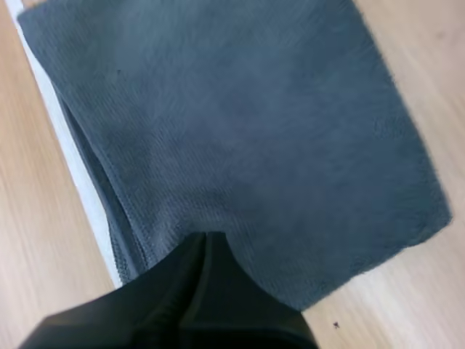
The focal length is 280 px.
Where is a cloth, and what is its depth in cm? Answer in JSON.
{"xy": [245, 119], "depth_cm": 16.3}
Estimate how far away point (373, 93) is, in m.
0.158
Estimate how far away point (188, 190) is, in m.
0.159
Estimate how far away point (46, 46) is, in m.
0.168
